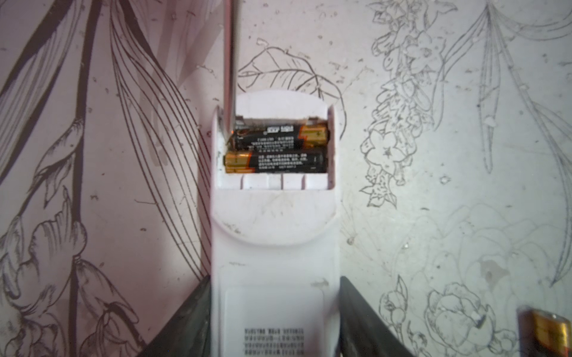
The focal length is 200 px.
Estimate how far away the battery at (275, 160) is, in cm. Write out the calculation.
Physical size ≈ 4.5 cm
Edge pixels: (224, 161), (326, 160)
Size in pixels = √((326 - 224)² + (161 - 160)²) = 102 px
Depth = focal length × physical size / size in pixels = 200 × 4.5 / 102 = 8.8 cm
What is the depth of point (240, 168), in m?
0.089
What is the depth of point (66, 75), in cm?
11.0
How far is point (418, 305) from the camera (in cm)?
9.6
